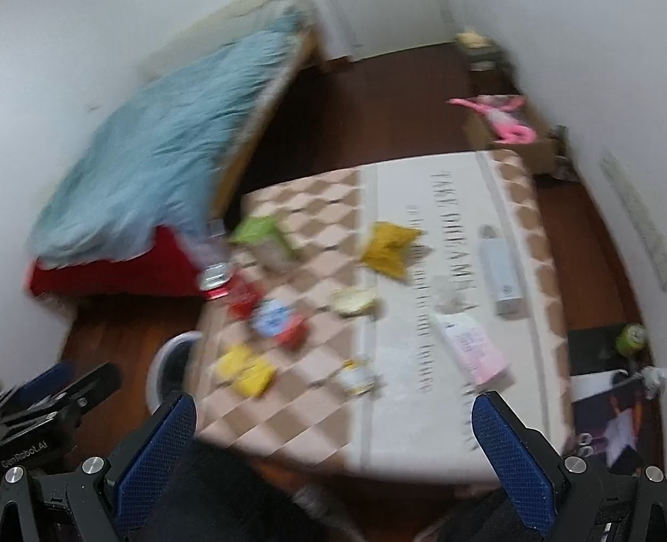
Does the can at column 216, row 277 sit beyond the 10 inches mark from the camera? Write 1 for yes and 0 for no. 1
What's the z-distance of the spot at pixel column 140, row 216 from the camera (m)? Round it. 0.83 meters, roughly.
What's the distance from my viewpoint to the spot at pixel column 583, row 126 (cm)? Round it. Depth: 74 centimeters.
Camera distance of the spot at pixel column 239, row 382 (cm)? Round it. 47 centimeters, roughly.
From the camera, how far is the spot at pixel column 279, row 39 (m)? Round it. Close to 1.51 meters.
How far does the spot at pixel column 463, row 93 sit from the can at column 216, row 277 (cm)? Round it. About 170 centimeters apart.
